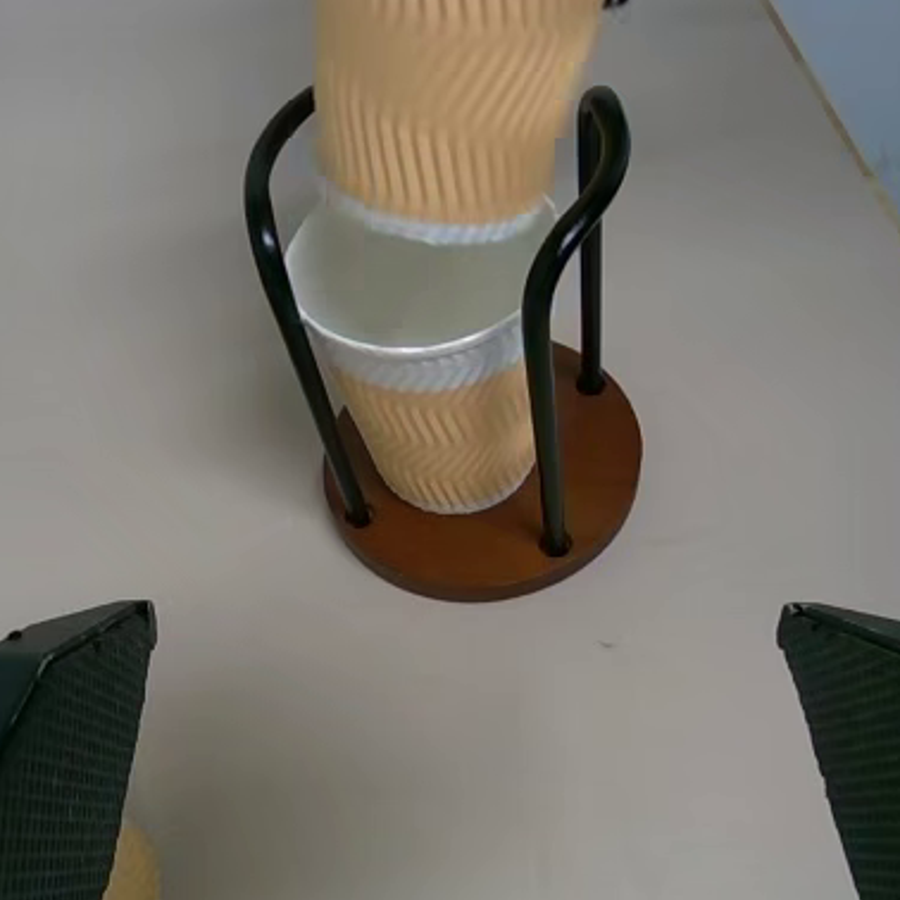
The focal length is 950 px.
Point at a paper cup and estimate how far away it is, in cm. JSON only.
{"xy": [446, 82], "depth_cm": 18.6}
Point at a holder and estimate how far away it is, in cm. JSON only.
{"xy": [503, 551], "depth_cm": 29.7}
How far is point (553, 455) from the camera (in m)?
0.243
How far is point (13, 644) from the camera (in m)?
0.084
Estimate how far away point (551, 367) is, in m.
0.218
